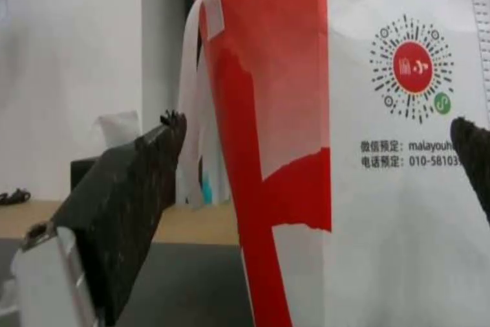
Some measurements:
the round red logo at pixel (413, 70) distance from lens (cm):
17
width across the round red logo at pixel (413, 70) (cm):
2
